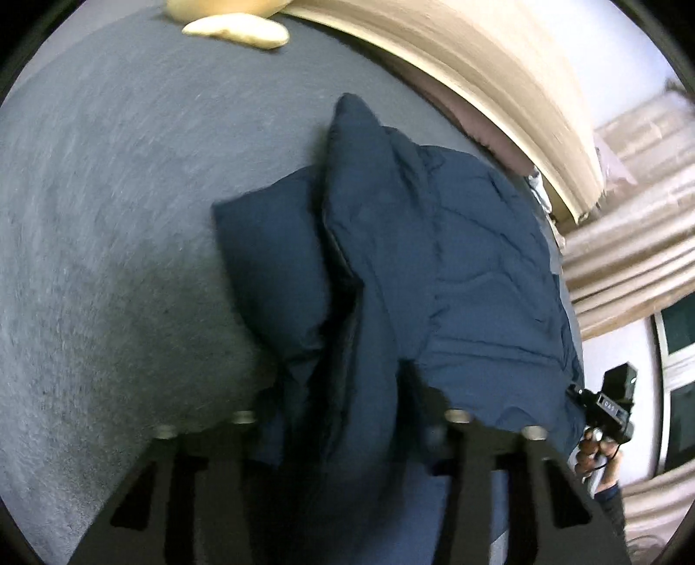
Q1. What's farther from the viewpoint: the spot at pixel (x=478, y=429) or the spot at pixel (x=258, y=313)?
A1. The spot at pixel (x=258, y=313) is further.

Q2. Could you estimate how far the spot at pixel (x=216, y=330) is from the camera?
A2. Maybe 4.0 in.

Q3. What's the camera depth reading for the spot at pixel (x=351, y=125)?
A3. Around 5.1 in.

Q4. Looking at this photo, what's the depth of the spot at pixel (x=436, y=457)?
A4. Depth: 2.4 in.

